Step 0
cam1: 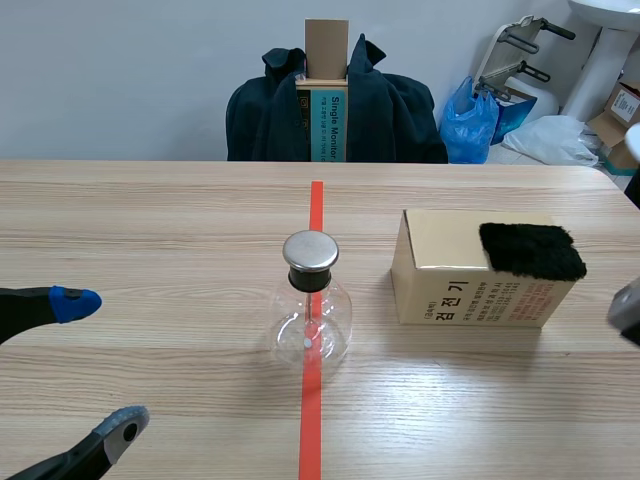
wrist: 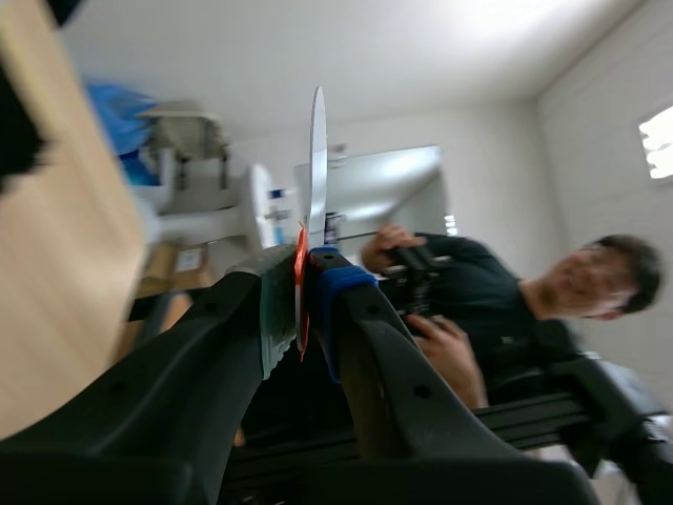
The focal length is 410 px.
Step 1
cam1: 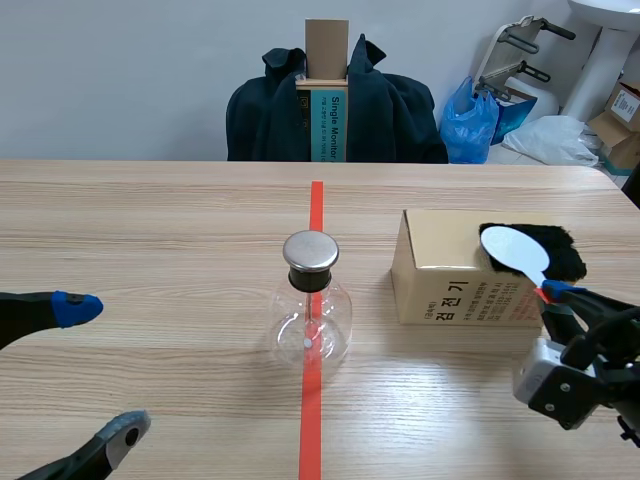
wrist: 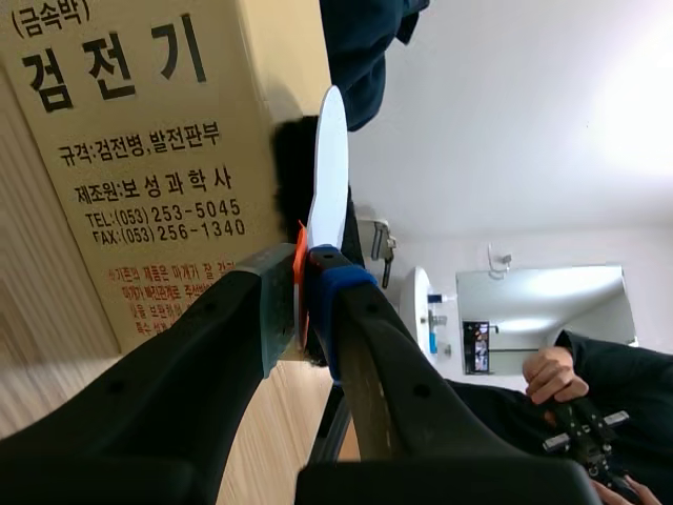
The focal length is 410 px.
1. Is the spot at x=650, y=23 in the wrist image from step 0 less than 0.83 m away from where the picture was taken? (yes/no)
No
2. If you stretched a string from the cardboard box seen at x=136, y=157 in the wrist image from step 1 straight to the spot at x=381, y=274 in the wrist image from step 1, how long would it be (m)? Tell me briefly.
Around 2.53 m, point to point.
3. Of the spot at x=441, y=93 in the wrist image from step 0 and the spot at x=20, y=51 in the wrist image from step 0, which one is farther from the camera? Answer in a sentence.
The spot at x=441, y=93 in the wrist image from step 0 is farther.
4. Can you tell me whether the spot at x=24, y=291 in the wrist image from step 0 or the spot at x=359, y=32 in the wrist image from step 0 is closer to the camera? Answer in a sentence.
The closer one is the spot at x=24, y=291 in the wrist image from step 0.
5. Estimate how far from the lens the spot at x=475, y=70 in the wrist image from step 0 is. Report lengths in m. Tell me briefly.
About 1.99 m from the camera.
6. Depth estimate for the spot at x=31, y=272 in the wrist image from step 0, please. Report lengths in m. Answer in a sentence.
That's 0.32 m.
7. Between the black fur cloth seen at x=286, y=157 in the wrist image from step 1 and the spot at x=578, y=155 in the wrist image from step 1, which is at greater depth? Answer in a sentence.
The more distant is the spot at x=578, y=155 in the wrist image from step 1.
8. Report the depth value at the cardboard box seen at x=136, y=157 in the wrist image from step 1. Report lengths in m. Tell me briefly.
Roughly 0.15 m from the viewpoint.
